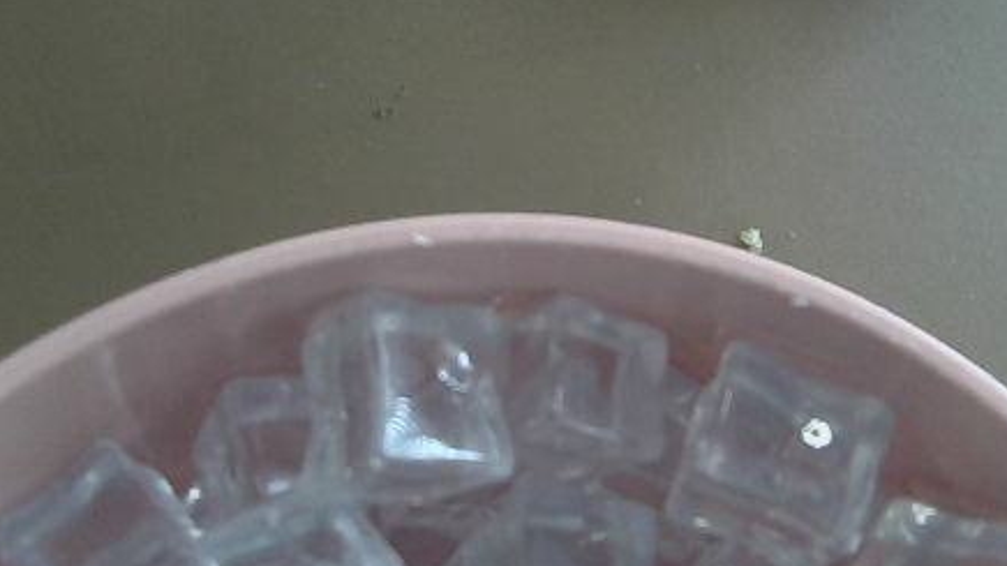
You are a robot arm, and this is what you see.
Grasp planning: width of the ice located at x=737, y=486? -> Roughly 3.0 centimetres.
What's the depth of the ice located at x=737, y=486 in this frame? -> Roughly 16.9 centimetres.
